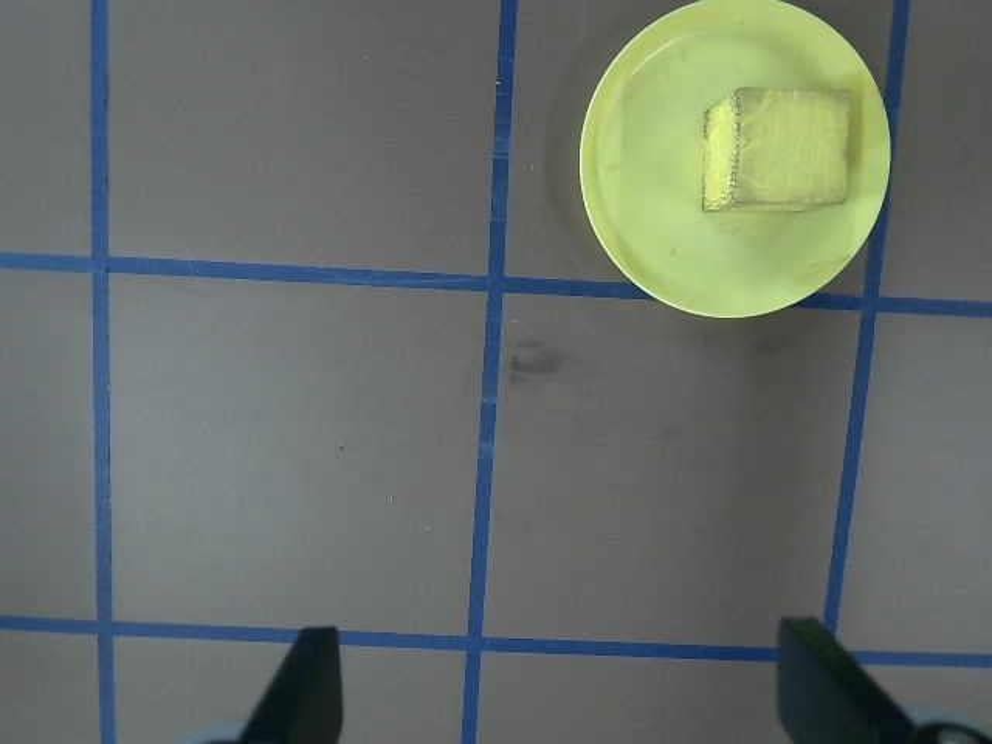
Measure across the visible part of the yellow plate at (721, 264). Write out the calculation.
Real size ≈ 18.3 cm
Opposite edges: (580, 158), (888, 158)
Size in the image = 888 - 580 = 308 px
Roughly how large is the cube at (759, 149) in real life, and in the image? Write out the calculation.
Real size ≈ 7.8 cm
Opposite edges: (704, 149), (847, 149)
Size in the image = 847 - 704 = 143 px
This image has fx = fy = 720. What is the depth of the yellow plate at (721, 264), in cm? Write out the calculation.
Distance = focal length * real size / size in the image = 720 * 18.3 / 308 = 42.8 cm
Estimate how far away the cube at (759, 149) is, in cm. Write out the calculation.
Distance = focal length * real size / size in the image = 720 * 7.8 / 143 = 39.3 cm
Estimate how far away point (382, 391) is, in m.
0.46
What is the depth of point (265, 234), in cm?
44.1
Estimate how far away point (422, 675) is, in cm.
48.2
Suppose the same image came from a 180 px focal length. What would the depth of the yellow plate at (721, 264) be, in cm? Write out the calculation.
Distance = focal length * real size / size in the image = 180 * 18.3 / 308 = 10.7 cm
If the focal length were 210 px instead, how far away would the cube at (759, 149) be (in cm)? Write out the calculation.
Distance = focal length * real size / size in the image = 210 * 7.8 / 143 = 11.5 cm
